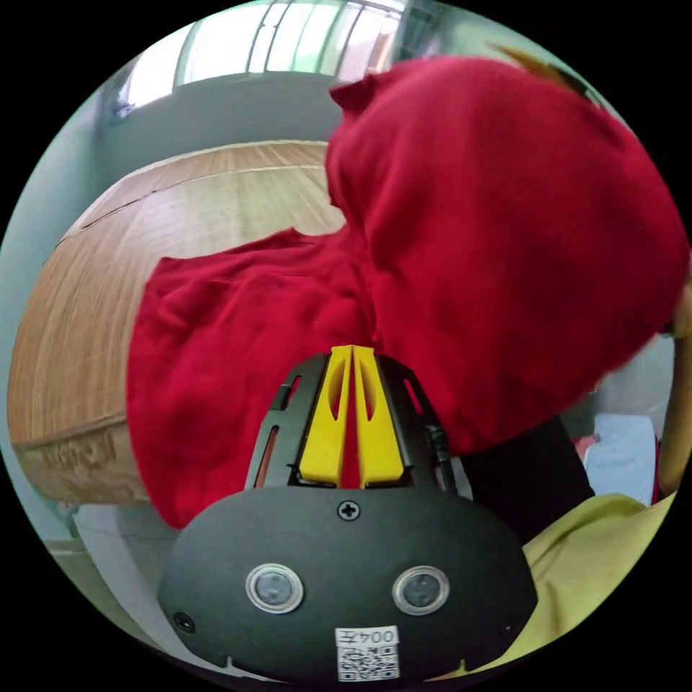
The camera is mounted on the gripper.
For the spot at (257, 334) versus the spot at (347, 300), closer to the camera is the spot at (257, 334).
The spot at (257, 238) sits 36 cm from the camera.
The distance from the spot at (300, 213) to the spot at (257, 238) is 16 cm.
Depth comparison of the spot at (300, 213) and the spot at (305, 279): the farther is the spot at (300, 213).
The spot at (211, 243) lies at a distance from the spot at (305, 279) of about 24 cm.
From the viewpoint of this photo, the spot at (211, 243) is 33 cm away.
